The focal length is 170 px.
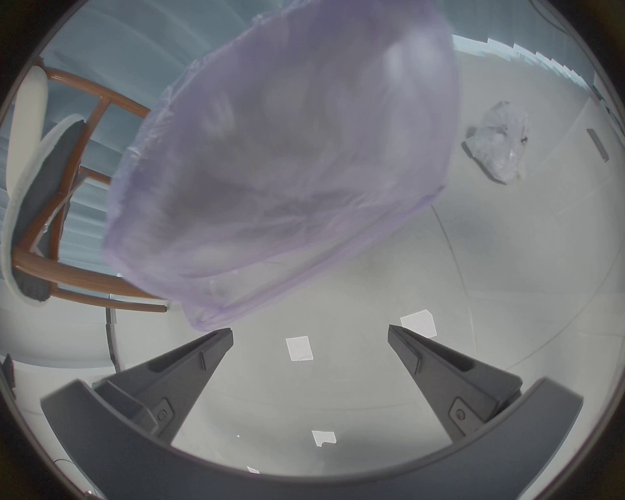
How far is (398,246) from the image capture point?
22.6cm

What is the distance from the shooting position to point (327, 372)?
0.776 ft

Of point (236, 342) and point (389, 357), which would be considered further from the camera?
point (236, 342)

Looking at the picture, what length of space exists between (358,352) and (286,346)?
0.420 ft

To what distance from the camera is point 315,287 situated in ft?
0.884

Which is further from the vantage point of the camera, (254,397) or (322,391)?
(254,397)

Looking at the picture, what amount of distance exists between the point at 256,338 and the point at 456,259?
0.369m

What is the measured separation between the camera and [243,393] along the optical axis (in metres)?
0.296

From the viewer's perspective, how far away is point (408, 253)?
0.717 feet

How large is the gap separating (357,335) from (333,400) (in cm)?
12.7

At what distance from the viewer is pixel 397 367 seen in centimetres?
19.6

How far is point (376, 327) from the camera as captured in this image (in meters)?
0.221

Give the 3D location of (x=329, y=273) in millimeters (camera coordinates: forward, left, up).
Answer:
(263, -29, -36)

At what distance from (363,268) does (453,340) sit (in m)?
0.171

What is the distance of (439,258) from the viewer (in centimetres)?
19.9

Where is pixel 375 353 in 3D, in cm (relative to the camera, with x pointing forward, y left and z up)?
(21.4, -9.4, -15.0)

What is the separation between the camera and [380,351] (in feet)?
0.695

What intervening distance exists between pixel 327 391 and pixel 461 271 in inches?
10.89

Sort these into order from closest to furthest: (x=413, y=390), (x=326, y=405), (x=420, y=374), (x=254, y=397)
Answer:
1. (x=420, y=374)
2. (x=413, y=390)
3. (x=326, y=405)
4. (x=254, y=397)

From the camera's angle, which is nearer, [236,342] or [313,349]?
[313,349]

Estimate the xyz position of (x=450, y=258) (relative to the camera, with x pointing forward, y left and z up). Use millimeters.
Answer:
(193, -193, -11)

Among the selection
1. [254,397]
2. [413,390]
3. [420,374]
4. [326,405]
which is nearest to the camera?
[420,374]

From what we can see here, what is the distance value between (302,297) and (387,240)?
0.536 feet
